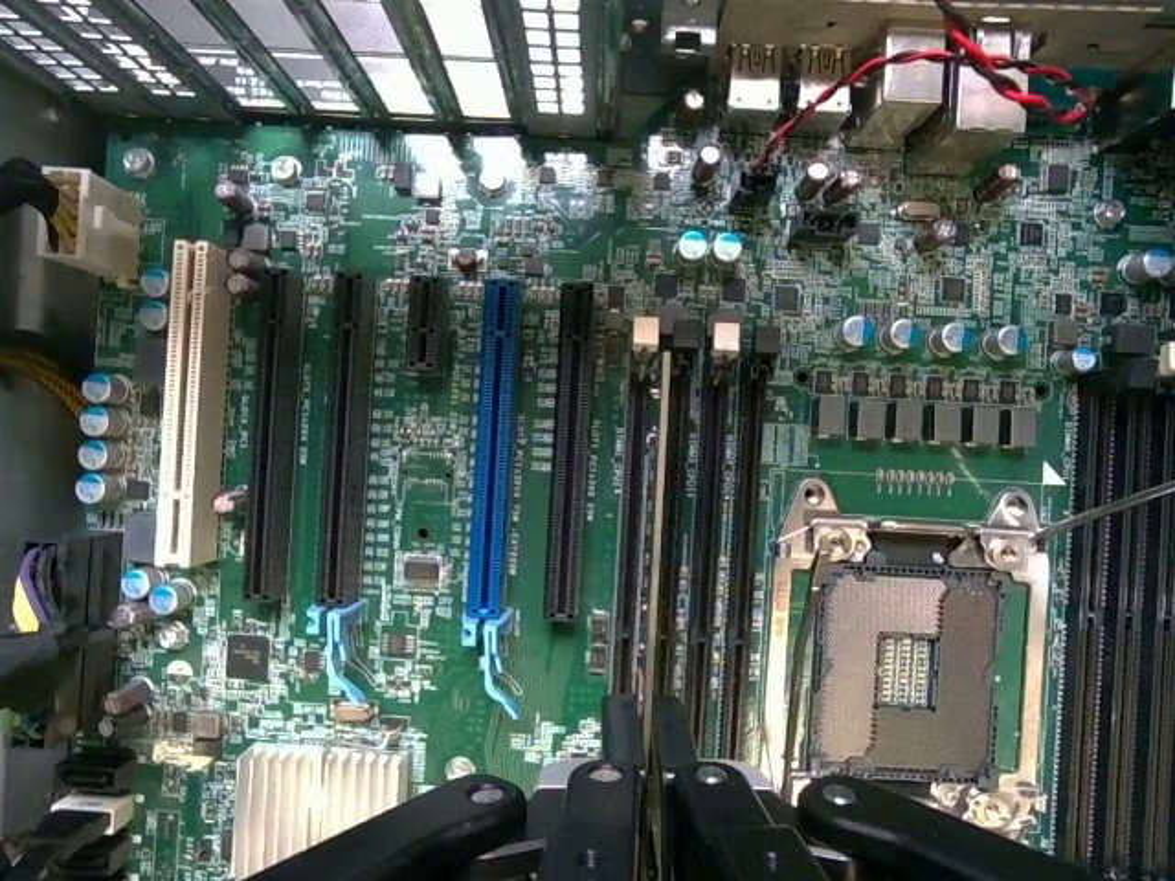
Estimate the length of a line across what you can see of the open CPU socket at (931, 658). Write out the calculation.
Real span ≈ 7.7 cm
Edges: (768, 651), (1045, 664)
Span in the image = √((1045 − 768)² + (664 − 651)²) = 277 px
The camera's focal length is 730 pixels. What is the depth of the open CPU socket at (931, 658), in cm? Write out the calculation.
Depth = focal length × real span ÷ span in the image = 730 × 7.7 ÷ 277 = 20.3 cm
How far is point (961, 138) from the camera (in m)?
0.177
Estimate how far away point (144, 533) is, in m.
0.199
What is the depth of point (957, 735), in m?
0.197
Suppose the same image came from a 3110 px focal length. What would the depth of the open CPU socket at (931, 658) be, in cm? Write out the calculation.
Depth = focal length × real span ÷ span in the image = 3110 × 7.7 ÷ 277 = 86.5 cm
